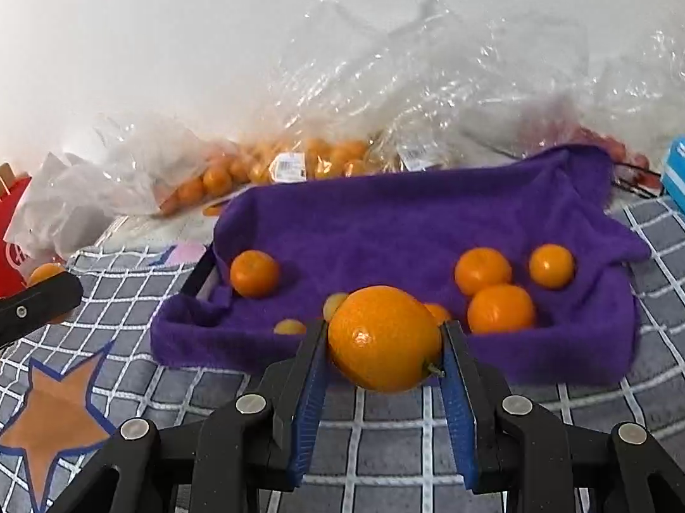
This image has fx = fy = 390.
<question>Looking through the camera, which side of the small orange @ [501, 308] does the round orange @ [382, 336] not sit on, left or right?</question>
<answer>right</answer>
<question>Does the small orange @ [501, 308] fall inside the left half of the frame?</question>
<answer>no</answer>
